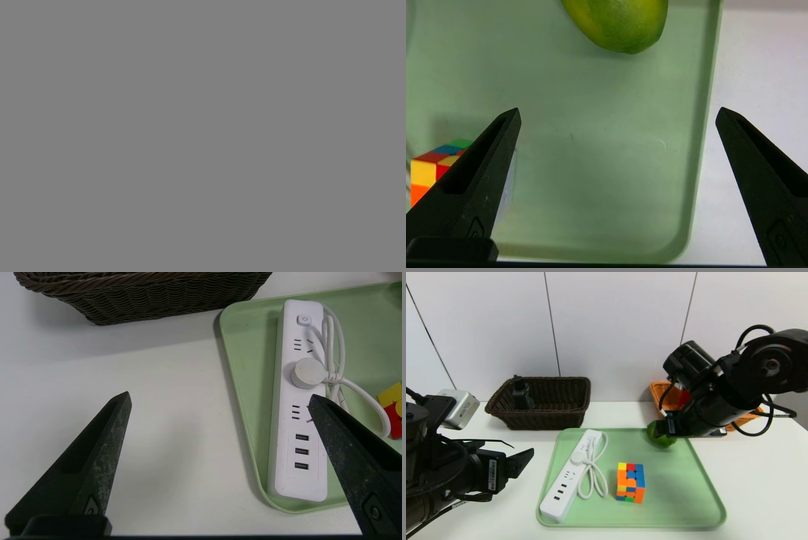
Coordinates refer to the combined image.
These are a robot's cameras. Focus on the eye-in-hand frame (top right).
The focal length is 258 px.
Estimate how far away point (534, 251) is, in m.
0.246
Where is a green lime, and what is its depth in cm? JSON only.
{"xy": [616, 14], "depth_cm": 14.6}
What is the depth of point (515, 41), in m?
0.210
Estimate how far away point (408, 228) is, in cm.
6.1
